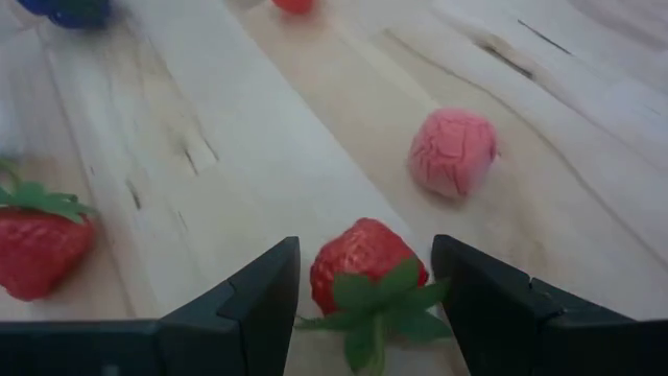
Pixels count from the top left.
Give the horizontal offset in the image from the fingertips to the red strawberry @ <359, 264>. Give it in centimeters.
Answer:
left 0.4 cm
